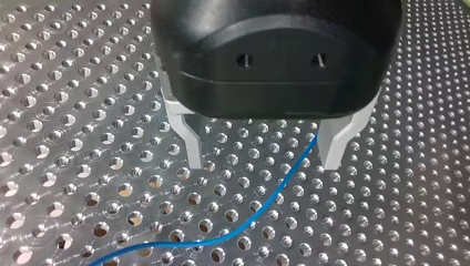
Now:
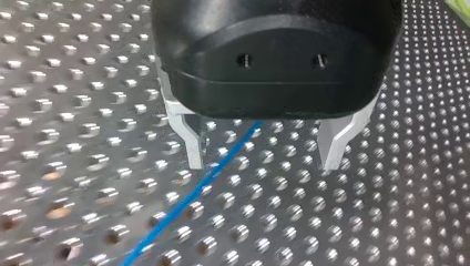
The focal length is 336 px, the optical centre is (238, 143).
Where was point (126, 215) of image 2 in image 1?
[246, 171]
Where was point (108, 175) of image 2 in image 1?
[230, 146]
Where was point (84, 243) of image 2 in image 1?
[226, 187]
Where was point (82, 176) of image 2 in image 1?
[215, 147]
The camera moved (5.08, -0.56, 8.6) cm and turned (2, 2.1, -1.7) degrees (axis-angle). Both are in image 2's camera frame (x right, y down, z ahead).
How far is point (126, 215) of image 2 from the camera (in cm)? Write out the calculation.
Match in image 1: (246, 171)
Lens distortion: small
With the camera's turn undone = (246, 171) rotated by (-2, -2.1, 1.7) degrees = (233, 183)
Shift in x = 233 - 126 = 107 px
Pixels from centre = 233 - 238 = -5 px
Depth = (focal length * move right - pixels from centre * move ahead) / shift = (336 * 5.08 - (-5) * 8.6) / 107 = (1706.88 - (-43)) / 107 = 1749.88 / 107 = 16.4 cm
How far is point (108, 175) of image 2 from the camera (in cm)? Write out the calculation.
Match in image 1: (230, 146)
Lens distortion: small
With the camera's turn undone = (230, 146) rotated by (-2, -2.1, 1.7) degrees = (217, 157)
Shift in x = 217 - 108 = 109 px
Pixels from centre = 217 - 238 = -21 px
Depth = (focal length * move right - pixels from centre * move ahead) / shift = (336 * 5.08 - (-21) * 8.6) / 109 = (1706.88 - (-180.6)) / 109 = 1887.48 / 109 = 17.3 cm
